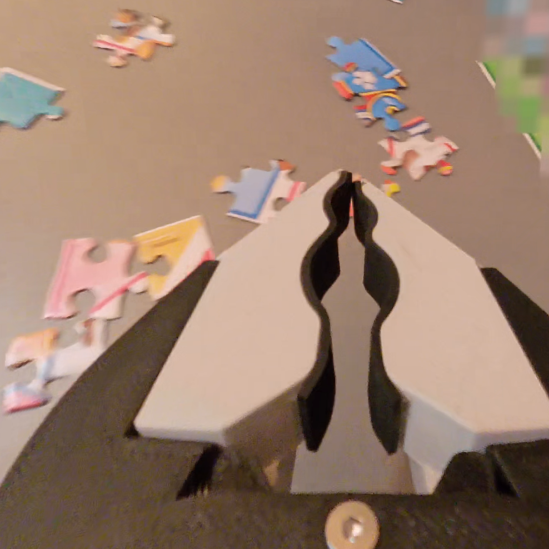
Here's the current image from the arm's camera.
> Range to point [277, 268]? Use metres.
0.097 metres
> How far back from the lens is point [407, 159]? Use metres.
0.257 metres
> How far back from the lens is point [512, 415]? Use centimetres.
6.3 centimetres
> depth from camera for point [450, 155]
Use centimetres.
25.7 centimetres
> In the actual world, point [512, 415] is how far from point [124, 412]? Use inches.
2.3 inches
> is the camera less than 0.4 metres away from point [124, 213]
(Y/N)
Y
